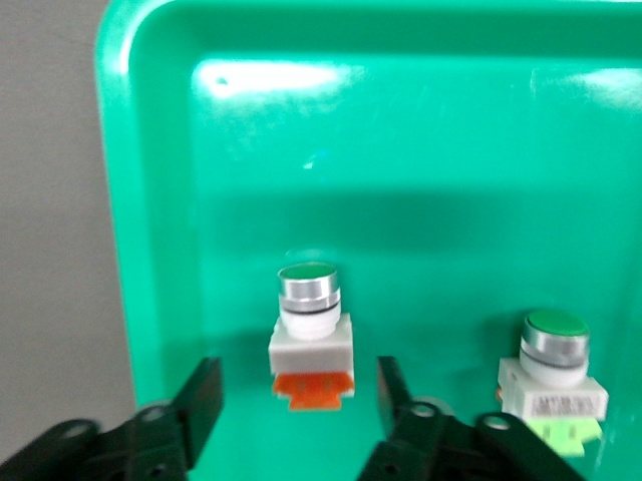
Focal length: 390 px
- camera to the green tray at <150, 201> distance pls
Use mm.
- 151 mm.
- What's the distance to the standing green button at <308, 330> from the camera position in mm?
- 173 mm.
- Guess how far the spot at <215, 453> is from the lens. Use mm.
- 215 mm.
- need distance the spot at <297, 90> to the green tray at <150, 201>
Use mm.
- 76 mm.
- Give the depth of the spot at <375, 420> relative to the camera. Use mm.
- 210 mm.
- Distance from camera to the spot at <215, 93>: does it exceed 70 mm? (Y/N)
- Y.
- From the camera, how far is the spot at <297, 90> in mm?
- 165 mm.
